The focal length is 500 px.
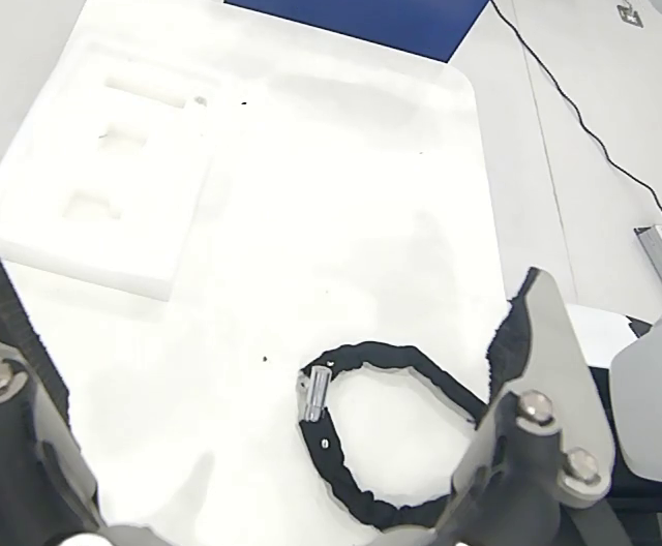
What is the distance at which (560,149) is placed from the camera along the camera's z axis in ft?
6.00

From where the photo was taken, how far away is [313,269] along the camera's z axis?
56.5cm

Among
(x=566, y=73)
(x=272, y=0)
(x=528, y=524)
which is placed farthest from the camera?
(x=566, y=73)

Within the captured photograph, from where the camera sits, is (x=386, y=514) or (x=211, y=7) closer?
(x=386, y=514)

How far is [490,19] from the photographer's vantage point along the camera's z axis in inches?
81.28

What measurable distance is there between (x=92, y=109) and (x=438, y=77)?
53.1cm

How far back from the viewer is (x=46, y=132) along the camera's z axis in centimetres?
48.4

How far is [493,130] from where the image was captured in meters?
1.76

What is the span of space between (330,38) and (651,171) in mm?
1686

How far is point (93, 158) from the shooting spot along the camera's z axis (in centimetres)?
49.7

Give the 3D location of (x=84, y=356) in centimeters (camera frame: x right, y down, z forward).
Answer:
(-22.8, 7.8, 44.0)

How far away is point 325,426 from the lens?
18.61 inches

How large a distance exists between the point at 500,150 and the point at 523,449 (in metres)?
1.79

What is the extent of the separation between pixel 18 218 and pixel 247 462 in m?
0.32

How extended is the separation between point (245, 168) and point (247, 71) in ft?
0.55

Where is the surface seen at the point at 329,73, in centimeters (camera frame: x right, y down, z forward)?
(-0.1, -29.2, 71.8)

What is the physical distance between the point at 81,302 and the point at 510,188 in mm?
1485

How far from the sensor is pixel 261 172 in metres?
0.60

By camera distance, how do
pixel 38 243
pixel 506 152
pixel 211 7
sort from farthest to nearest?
pixel 506 152
pixel 211 7
pixel 38 243

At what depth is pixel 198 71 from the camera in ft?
1.93

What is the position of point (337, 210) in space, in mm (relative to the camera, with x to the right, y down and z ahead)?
(8, -77, 613)

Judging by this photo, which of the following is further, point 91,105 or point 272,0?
point 272,0
